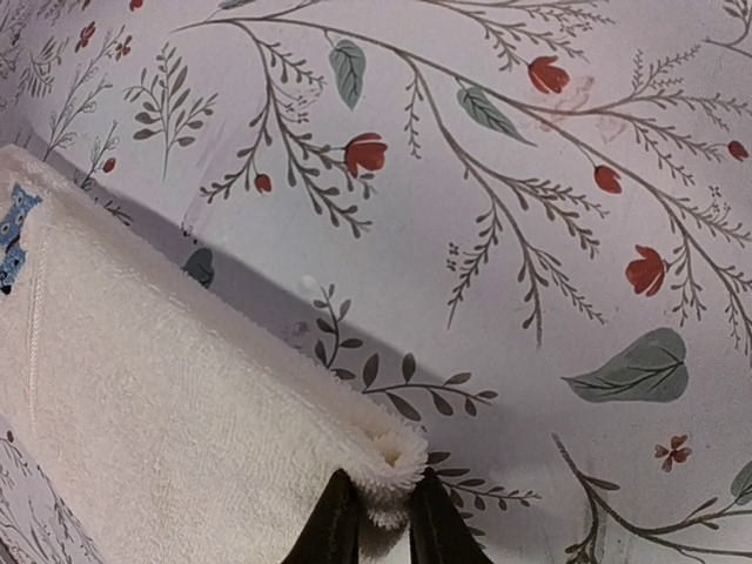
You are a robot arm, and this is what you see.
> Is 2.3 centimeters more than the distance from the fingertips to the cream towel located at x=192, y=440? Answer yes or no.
no
